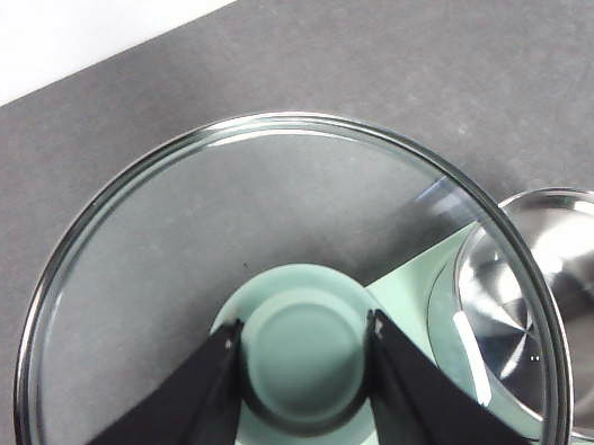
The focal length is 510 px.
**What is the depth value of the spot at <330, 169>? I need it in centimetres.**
about 50.9 cm

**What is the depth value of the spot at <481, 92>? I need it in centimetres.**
about 54.2 cm

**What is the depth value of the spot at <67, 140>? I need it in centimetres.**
about 53.0 cm

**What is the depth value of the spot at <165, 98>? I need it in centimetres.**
about 54.9 cm

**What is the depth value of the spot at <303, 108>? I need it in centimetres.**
about 53.9 cm

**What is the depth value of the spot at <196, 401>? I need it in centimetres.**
about 8.5 cm

